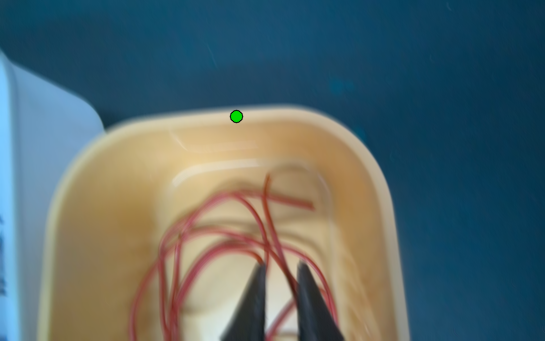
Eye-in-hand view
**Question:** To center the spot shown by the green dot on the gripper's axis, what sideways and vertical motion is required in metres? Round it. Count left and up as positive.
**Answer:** [+0.02, +0.07]

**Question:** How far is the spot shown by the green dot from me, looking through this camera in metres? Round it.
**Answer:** 0.09

